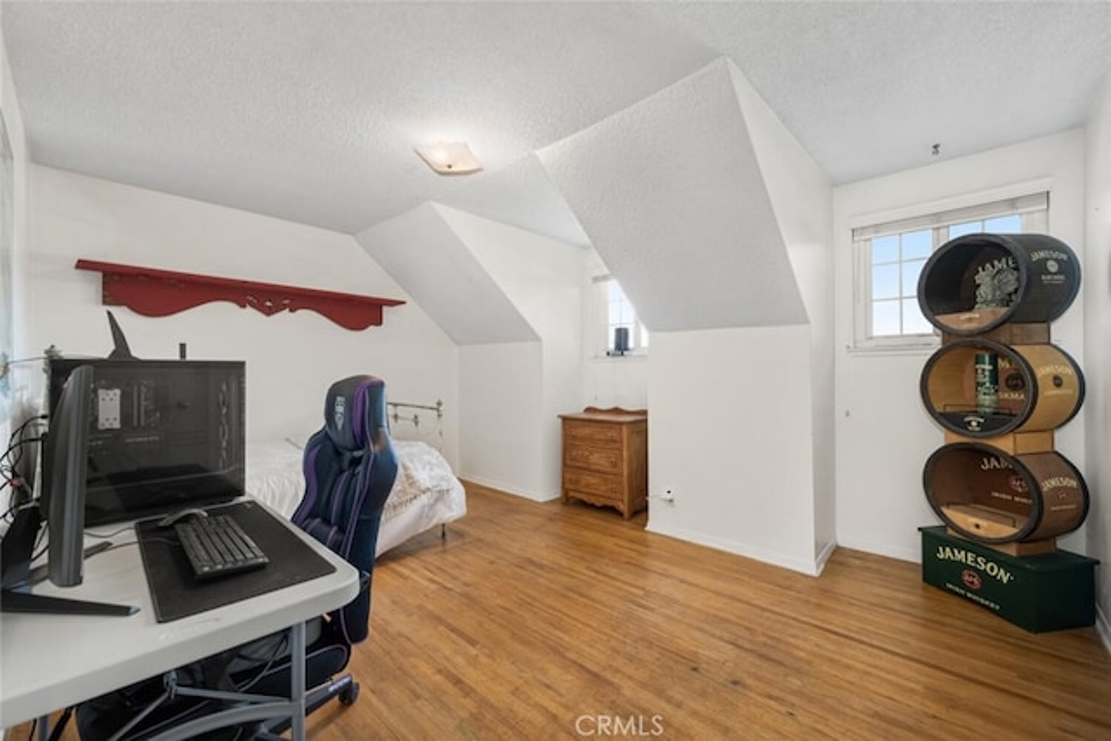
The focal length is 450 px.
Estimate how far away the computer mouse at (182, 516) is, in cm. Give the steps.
Edge pixels: (156, 523), (207, 511)
Real size ≈ 16.0 cm
Size in pixels = sqrt((207 - 156)^2 + (523 - 511)^2) = 52 px
Distance = focal length * real size / size in pixels = 450 * 16.0 / 52 = 138.5 cm
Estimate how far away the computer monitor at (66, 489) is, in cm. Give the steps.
Edge pixels: (73, 369), (61, 587)
Real size ≈ 37.4 cm
Size in pixels = sqrt((73 - 61)^2 + (587 - 369)^2) = 218 px
Distance = focal length * real size / size in pixels = 450 * 37.4 / 218 = 77.2 cm
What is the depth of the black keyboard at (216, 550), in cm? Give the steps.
Edge pixels: (175, 525), (268, 562)
Real size ≈ 24.3 cm
Size in pixels = sqrt((268 - 175)^2 + (562 - 525)^2) = 100 px
Distance = focal length * real size / size in pixels = 450 * 24.3 / 100 = 109.3 cm
